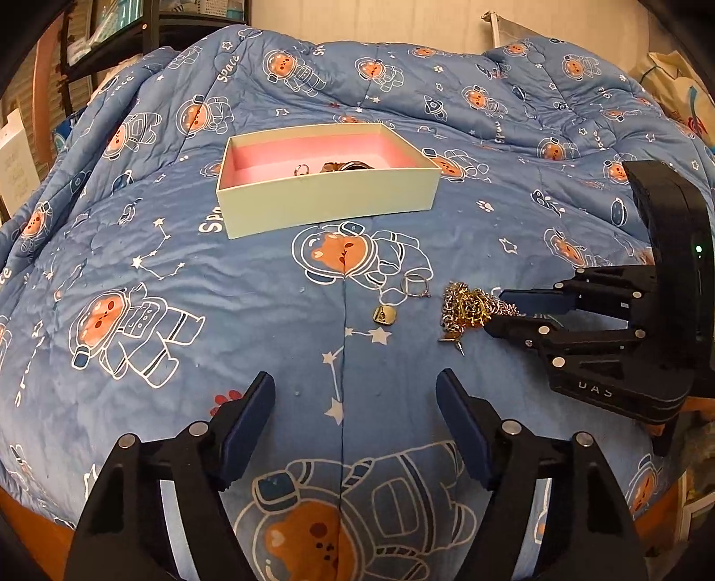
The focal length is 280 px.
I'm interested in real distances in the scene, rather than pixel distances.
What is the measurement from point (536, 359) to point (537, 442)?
103 millimetres

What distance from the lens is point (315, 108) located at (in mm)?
436

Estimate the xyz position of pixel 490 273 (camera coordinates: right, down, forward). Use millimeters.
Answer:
(105, -22, 197)

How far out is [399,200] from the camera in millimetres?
241

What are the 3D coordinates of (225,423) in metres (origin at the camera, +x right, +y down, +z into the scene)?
(-0.043, 0.040, 0.075)

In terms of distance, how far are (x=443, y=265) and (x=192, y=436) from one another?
7.57 inches

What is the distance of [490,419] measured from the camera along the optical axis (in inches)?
3.04

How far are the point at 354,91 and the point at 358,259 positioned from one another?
454 mm

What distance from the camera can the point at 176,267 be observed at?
182mm

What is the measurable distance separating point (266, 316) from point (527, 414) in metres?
0.163

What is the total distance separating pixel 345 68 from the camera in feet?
1.331

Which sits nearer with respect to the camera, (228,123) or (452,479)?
(452,479)

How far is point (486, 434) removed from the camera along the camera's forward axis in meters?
0.071

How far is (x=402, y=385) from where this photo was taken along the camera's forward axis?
13.6cm

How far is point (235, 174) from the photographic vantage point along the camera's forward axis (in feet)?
0.936

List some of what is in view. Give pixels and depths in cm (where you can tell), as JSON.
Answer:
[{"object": "blue astronaut quilt", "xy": [133, 277], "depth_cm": 17.1}, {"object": "gold charm", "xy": [385, 315], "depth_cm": 16.7}, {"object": "gold ring pendant", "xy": [469, 306]}]

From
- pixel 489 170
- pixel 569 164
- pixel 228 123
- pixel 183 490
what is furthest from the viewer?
pixel 569 164

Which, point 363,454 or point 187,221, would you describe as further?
point 187,221
